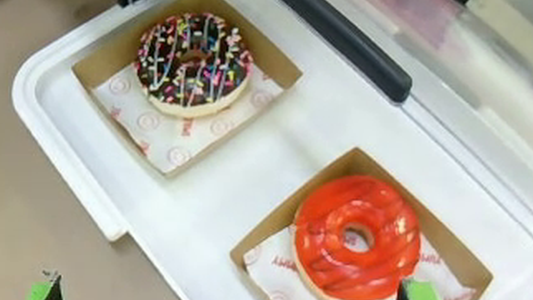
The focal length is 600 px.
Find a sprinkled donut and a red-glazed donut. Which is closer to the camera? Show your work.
Sprinkled donut: at (192, 58), depth ≈ 47.7 cm
Red-glazed donut: at (366, 206), depth ≈ 40.8 cm
Depths: 40.8 < 47.7
Closer: red-glazed donut
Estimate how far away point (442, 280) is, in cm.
40.9
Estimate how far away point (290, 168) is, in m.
0.465
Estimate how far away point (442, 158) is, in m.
0.468
